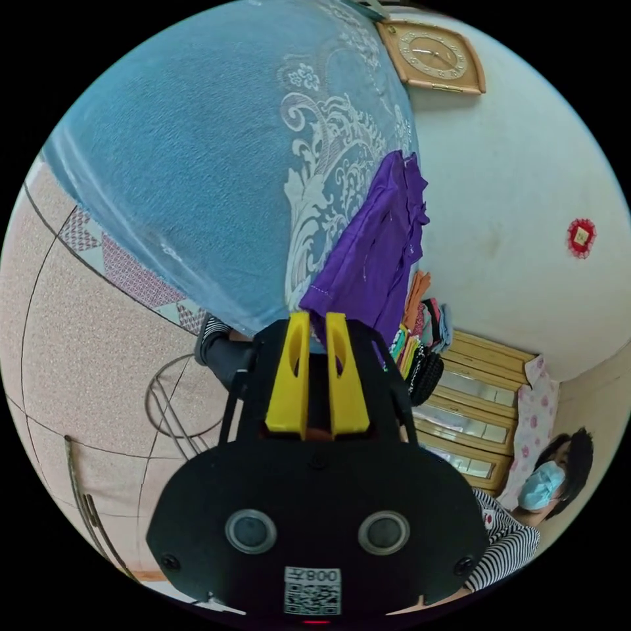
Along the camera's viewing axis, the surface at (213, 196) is 0.11 meters out.
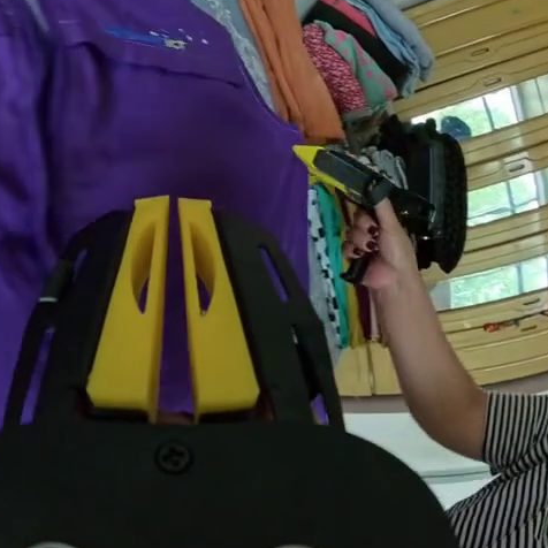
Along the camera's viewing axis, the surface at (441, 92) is 1.60 meters out.
